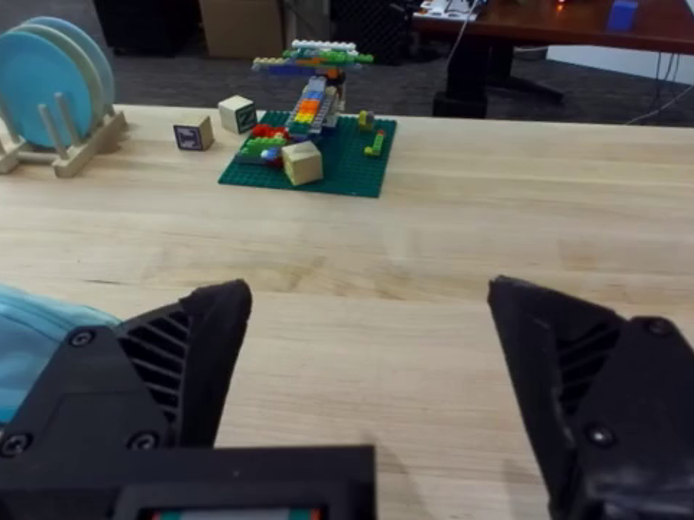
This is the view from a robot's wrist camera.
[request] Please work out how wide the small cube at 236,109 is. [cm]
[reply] 4.0
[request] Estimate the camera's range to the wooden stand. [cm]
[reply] 53.2
